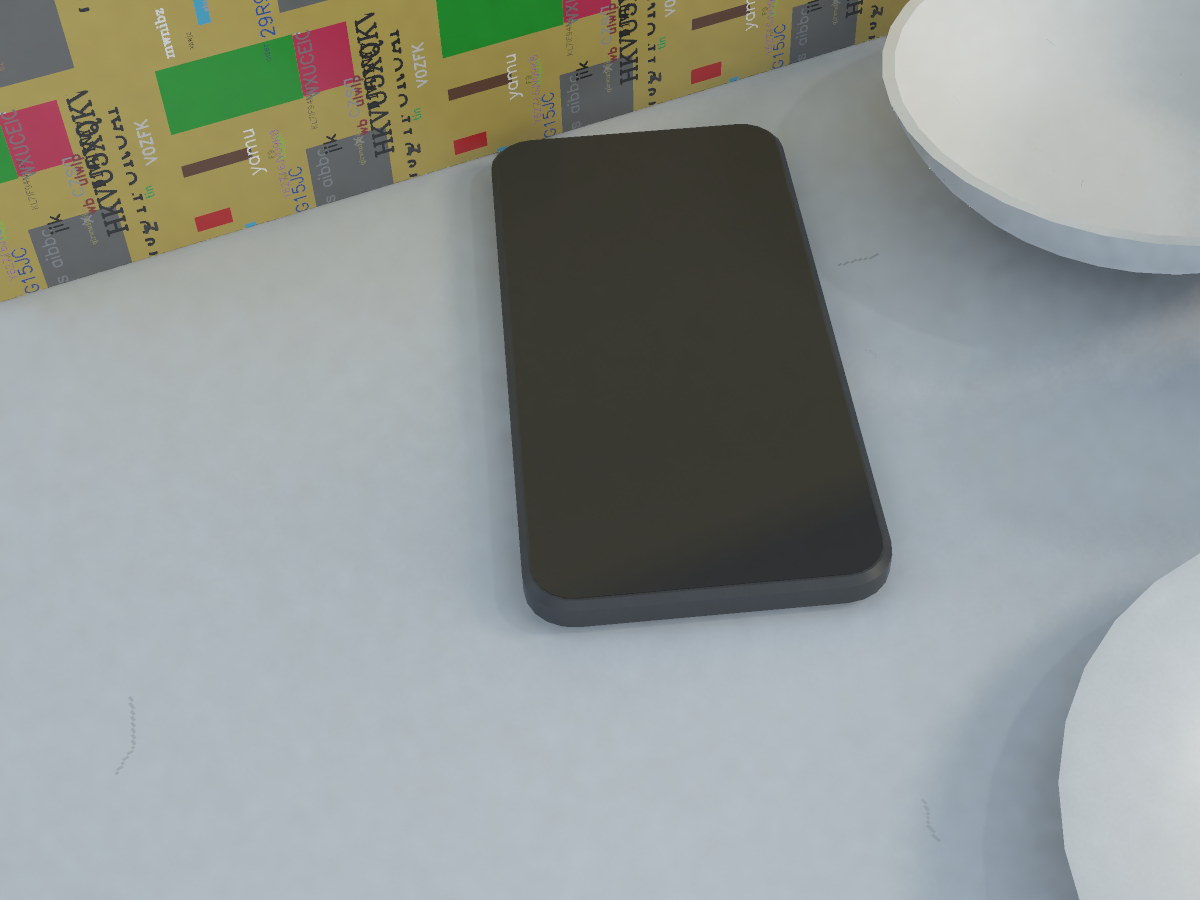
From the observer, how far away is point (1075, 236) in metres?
0.371

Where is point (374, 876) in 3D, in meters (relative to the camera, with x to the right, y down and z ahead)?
(-0.040, 0.076, 0.301)

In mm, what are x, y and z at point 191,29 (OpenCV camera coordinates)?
(-92, -95, 384)

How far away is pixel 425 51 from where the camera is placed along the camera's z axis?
0.415 metres

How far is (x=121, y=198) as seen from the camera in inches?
15.95

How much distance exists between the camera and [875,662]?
329 mm

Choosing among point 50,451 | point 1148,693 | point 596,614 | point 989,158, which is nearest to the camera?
point 1148,693

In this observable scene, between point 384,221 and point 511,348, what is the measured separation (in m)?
0.067

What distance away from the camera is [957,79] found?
1.439ft

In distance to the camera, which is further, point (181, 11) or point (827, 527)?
point (181, 11)

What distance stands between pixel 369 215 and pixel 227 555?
11.3 centimetres

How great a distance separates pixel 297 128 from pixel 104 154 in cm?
4.6

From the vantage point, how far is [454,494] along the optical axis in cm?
36.3

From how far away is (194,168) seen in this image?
1.339 ft

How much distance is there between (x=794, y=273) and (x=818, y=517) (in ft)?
0.249

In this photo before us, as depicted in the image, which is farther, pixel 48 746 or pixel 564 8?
pixel 564 8

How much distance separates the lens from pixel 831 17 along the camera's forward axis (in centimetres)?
46.4

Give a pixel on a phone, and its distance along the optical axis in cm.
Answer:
(675, 384), 37.2 cm
